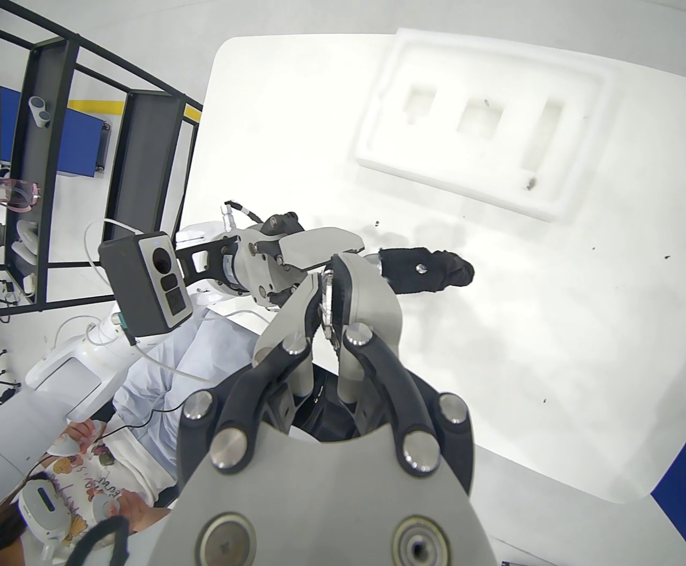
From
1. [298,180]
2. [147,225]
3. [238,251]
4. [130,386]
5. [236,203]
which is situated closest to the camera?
[238,251]

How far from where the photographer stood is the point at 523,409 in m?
0.370

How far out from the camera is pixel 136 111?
1.020 meters

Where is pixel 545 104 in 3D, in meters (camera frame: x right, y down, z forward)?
(0.288, -0.226, 0.315)

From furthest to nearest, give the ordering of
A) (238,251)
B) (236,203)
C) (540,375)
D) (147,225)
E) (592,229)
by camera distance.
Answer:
(147,225) → (540,375) → (592,229) → (236,203) → (238,251)

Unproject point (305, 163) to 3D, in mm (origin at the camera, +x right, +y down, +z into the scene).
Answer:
(-53, -210, 488)

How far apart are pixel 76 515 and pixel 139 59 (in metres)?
2.647

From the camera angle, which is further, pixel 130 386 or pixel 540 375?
pixel 130 386

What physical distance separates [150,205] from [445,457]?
125.7cm

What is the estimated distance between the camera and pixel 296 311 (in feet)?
0.351

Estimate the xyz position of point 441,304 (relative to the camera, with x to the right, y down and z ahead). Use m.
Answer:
(0.177, 0.052, 0.410)

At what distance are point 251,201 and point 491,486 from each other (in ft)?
4.394

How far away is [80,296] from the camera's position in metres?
2.023

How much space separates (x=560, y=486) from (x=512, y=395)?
955 millimetres

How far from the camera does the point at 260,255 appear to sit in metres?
0.215

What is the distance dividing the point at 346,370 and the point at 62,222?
311.0 cm

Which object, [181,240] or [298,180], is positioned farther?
[298,180]

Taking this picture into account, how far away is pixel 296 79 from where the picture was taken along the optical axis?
0.486 m

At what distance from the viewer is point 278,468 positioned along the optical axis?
0.181 ft

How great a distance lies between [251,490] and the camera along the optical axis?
0.051 metres

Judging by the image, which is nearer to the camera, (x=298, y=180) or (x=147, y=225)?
(x=298, y=180)

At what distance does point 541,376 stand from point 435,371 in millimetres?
154

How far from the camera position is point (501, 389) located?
0.382m
